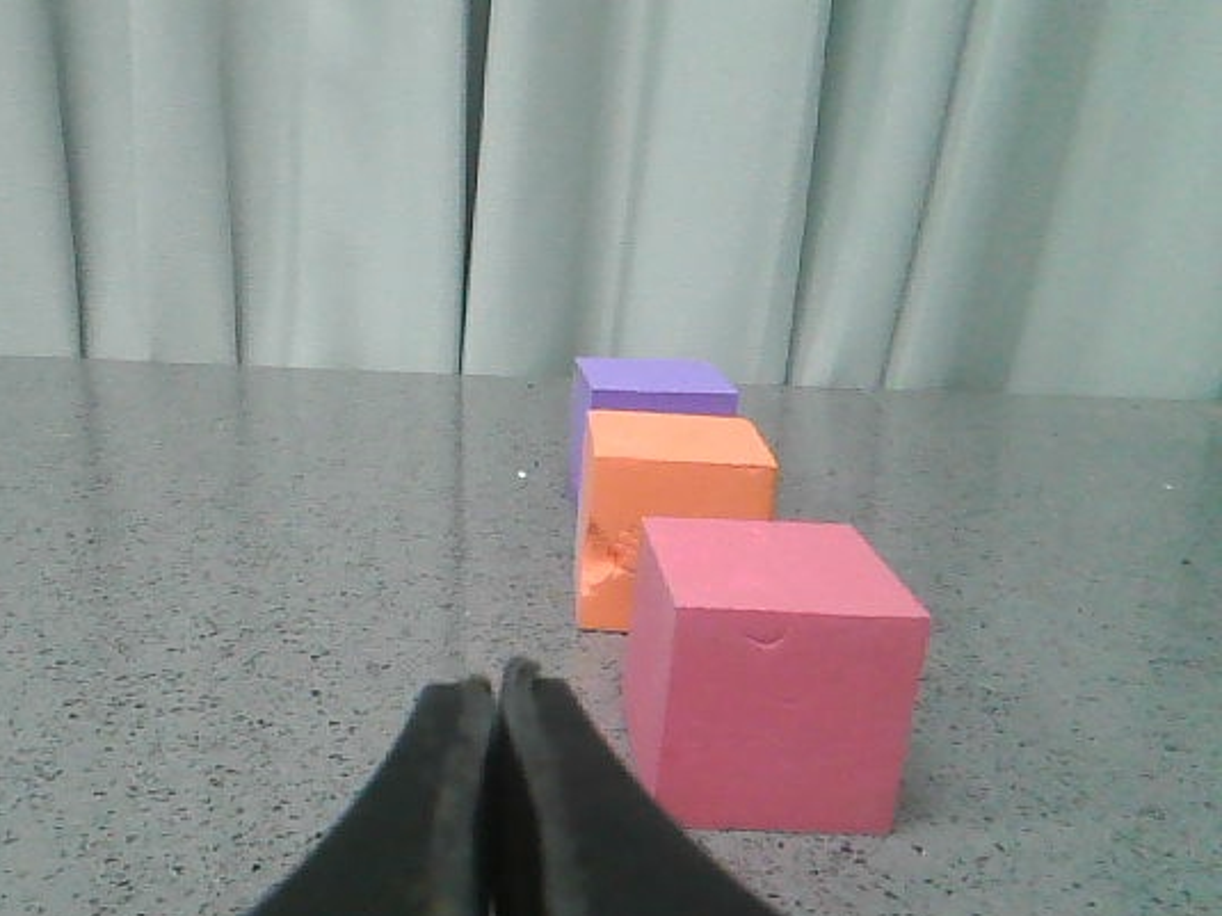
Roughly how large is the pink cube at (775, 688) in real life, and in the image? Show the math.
Real size ≈ 8.2 cm
Endpoints: (771, 827), (780, 521)
Apparent size = √((780 − 771)² + (827 − 521)²) = 306 px
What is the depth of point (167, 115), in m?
0.668
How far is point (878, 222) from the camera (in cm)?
69.3
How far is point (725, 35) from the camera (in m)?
0.652
